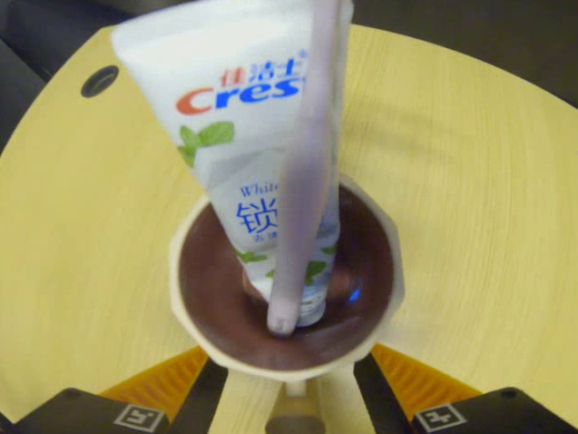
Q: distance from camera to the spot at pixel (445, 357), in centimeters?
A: Around 17.1 cm.
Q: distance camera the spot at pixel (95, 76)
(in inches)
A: Around 11.3 in.
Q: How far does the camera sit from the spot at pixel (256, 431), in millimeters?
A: Around 161 mm.
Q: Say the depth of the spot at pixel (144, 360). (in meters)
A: Around 0.182 m.
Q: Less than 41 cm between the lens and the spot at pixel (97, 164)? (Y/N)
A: Y.
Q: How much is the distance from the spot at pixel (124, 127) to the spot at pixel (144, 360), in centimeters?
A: Around 24.5 cm.
